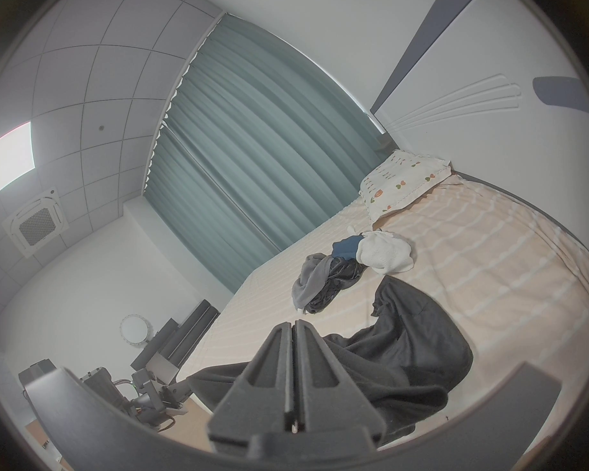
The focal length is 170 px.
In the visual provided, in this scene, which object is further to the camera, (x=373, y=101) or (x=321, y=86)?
(x=321, y=86)

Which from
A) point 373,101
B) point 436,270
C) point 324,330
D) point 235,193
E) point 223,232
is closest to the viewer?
point 436,270

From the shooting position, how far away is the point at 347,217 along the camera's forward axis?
108.6 centimetres

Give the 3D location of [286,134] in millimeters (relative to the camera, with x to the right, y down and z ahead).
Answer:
(-76, -985, 1479)

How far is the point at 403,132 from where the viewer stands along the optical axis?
2.328 ft

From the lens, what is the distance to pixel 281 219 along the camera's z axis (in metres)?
1.957

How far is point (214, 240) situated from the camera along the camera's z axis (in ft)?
8.106

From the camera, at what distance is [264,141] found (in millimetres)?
1563

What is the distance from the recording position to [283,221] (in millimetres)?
1962

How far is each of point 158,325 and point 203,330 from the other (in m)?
0.800

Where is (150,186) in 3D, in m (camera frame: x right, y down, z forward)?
(-2.629, -0.915, 2.373)

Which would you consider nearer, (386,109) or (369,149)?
(386,109)

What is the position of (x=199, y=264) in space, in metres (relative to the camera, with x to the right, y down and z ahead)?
(-1.793, 0.548, 2.847)

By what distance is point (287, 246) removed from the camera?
6.941ft

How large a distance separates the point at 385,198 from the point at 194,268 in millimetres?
3138

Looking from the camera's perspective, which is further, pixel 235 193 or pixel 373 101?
pixel 235 193

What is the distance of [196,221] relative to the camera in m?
2.409

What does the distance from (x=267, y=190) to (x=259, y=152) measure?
422 mm

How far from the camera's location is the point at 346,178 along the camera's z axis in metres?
1.529

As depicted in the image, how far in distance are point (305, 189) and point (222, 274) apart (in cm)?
218.0

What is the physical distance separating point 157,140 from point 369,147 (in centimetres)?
290.5

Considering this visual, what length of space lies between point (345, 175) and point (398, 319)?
1456 mm

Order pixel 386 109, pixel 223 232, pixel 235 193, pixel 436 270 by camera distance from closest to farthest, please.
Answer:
1. pixel 436 270
2. pixel 386 109
3. pixel 235 193
4. pixel 223 232
